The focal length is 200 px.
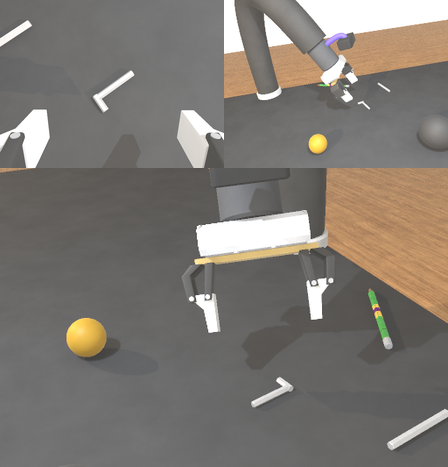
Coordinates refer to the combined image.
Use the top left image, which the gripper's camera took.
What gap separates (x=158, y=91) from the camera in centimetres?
18.6

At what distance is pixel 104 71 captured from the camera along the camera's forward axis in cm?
19.5

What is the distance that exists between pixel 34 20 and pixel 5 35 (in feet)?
0.111

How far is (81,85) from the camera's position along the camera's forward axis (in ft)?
0.638

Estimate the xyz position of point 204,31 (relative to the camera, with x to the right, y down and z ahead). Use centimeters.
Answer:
(9.1, -5.2, 19.3)

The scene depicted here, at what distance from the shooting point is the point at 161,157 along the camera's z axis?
17.5 centimetres

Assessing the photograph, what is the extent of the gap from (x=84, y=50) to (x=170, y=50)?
86 millimetres

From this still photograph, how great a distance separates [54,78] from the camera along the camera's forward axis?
198mm

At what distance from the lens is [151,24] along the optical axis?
7.85 inches

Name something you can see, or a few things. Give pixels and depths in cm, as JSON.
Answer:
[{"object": "hex key", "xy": [110, 89], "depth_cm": 18.5}]

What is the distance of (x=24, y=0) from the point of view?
218 millimetres

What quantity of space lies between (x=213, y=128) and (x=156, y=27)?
10.9cm

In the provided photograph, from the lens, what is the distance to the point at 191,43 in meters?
0.192

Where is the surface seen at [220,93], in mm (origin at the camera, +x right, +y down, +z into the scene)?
(101, 9, 181)

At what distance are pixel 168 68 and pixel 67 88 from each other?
0.101 m

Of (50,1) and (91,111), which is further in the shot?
(50,1)
